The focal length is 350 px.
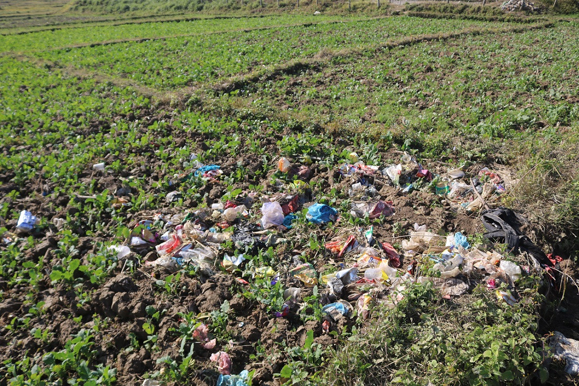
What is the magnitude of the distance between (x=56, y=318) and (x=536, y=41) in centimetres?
1990

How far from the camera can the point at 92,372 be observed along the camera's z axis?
11.2 ft

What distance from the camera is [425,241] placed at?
4848mm

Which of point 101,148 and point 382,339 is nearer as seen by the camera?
point 382,339

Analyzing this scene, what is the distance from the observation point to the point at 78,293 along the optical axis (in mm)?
4316

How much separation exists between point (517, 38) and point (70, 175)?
1913 centimetres

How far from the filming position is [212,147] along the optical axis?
7617 mm

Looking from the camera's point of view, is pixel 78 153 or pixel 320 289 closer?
pixel 320 289

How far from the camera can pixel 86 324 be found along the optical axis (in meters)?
3.98

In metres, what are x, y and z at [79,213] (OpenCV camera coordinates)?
(-3.46, 0.34, 5.84)

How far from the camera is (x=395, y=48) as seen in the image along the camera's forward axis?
15391 millimetres

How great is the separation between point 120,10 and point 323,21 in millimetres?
28771

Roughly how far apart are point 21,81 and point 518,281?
17.1m

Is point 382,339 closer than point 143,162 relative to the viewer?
Yes

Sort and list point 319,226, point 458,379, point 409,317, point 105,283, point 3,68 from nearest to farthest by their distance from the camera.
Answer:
point 458,379 → point 409,317 → point 105,283 → point 319,226 → point 3,68

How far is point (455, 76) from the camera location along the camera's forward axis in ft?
37.2

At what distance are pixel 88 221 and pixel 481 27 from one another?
69.9 ft

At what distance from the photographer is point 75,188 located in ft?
21.8

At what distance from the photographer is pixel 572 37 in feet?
53.4

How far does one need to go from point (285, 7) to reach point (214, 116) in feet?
87.7

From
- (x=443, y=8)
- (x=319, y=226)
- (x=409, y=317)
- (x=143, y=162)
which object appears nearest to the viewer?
(x=409, y=317)

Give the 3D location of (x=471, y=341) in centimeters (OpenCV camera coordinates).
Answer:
(167, 136, 326)

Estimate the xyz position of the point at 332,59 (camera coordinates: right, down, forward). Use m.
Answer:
(1.70, -5.23, 13.91)
